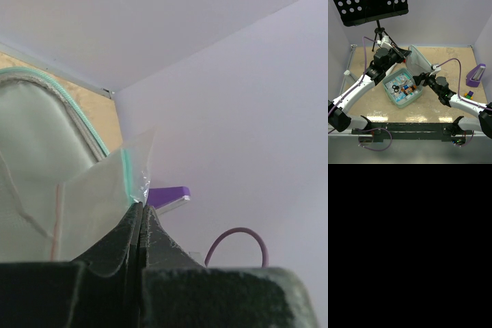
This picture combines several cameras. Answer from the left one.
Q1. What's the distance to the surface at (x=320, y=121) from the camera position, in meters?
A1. 0.654

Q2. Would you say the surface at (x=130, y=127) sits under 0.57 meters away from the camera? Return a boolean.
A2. false

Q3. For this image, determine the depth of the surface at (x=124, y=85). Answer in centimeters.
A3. 87.5

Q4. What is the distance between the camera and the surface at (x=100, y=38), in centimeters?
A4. 62.8

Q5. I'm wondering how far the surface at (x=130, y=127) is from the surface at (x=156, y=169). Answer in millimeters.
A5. 170

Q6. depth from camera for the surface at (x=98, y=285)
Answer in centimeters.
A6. 4.1

